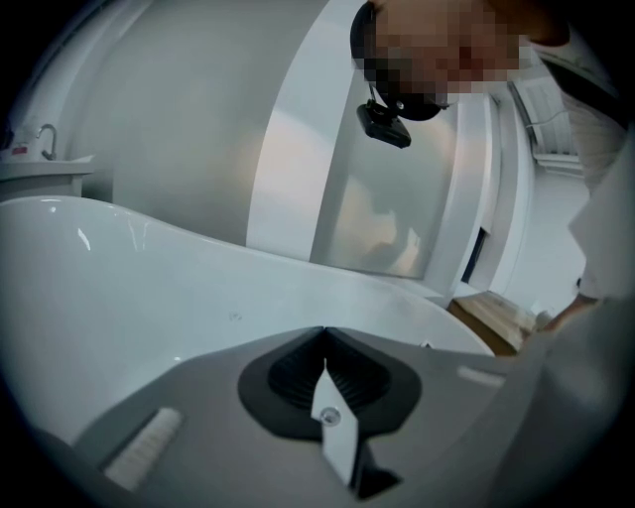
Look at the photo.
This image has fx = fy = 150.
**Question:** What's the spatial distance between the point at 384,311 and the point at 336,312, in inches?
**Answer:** ~6.2 in

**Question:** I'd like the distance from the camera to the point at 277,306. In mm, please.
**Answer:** ~415 mm

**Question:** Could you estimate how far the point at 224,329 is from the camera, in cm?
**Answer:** ~37.8 cm

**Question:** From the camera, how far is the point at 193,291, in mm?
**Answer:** ~341 mm

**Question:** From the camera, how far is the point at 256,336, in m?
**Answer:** ~0.406 m

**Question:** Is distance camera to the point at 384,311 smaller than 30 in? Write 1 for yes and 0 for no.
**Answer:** 1

